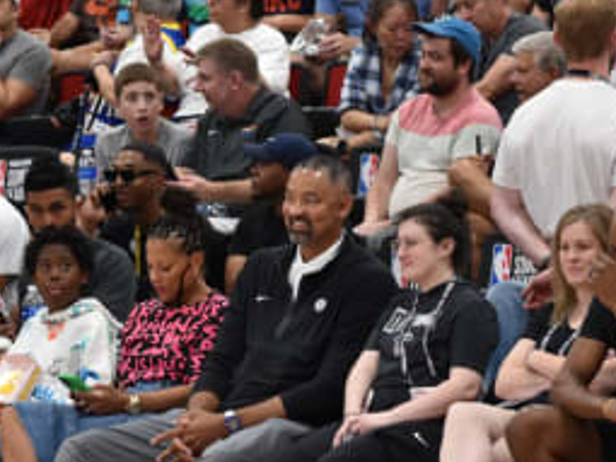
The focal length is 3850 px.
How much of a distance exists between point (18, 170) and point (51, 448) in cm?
532

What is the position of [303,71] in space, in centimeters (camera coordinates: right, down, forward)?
(-2, -80, 1945)

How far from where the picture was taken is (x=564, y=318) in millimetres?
12579

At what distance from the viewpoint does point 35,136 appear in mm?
19397

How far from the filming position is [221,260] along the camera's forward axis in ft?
53.3

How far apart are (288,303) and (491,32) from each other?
160 inches

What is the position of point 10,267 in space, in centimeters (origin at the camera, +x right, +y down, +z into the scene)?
(-124, 15, 1608)

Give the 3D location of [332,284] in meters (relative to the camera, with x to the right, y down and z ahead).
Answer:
(0.08, 0.18, 13.31)

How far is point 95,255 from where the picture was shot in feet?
47.6

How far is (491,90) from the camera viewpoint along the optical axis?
54.4 feet

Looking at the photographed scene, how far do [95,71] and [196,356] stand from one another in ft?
17.9

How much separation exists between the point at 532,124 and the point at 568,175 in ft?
0.87

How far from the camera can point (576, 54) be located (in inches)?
569

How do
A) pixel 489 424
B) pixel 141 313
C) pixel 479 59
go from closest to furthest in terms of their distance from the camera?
pixel 489 424
pixel 141 313
pixel 479 59

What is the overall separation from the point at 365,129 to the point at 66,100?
332cm

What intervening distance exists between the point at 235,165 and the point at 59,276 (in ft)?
9.46

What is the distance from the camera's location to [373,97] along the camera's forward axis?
17602 mm

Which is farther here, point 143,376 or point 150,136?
point 150,136

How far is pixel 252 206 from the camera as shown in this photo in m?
16.2

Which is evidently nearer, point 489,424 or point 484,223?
point 489,424

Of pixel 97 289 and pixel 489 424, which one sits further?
pixel 97 289

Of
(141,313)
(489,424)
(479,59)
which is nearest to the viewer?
(489,424)

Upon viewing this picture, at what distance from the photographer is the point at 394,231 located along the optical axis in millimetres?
15462
